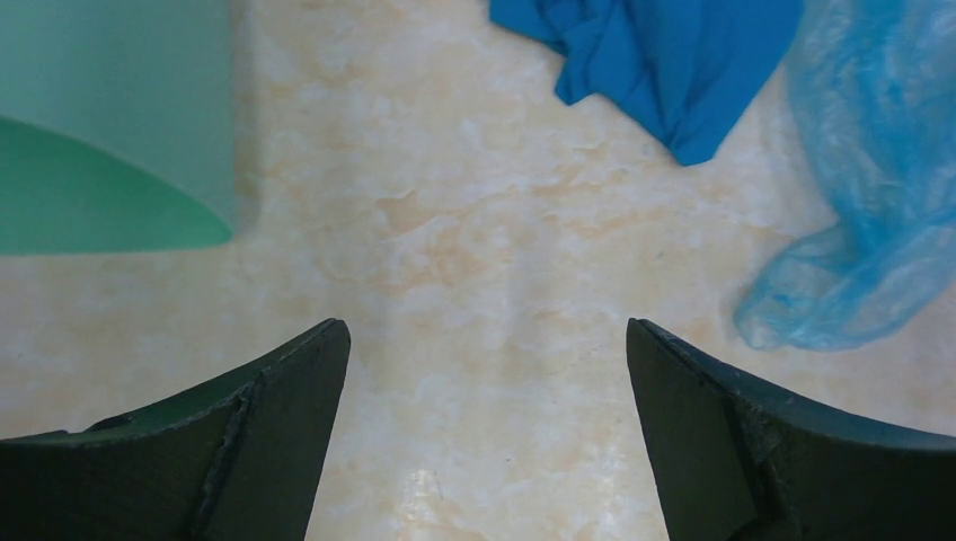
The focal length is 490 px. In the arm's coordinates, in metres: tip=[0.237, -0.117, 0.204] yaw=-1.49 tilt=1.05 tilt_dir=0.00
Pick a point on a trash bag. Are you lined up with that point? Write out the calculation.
Trash bag: pixel (841, 290)
Where the gripper would land if it went straight down: (448, 345)
Gap right in the image: about 0.268 m
Gap up in the image: about 0.038 m
Image right, in the arm's axes = (cos(yaw), sin(yaw)) = (cos(-1.49), sin(-1.49)) = (0.081, -0.997)
Image up, in the arm's axes = (-sin(yaw), cos(yaw)) = (0.997, 0.081)
Move = gap right * image right + gap up * image up = 0.268 * (0.081, -0.997) + 0.038 * (0.997, 0.081) = (0.060, -0.264) m
Target = tip + move = (0.237, -0.117) + (0.060, -0.264) = (0.297, -0.381) m
Length of the move = sqrt(0.060^2 + (-0.264)^2) = 0.271 m
Lined up (within 0.02 m)? 0.271 >= 0.02, so no
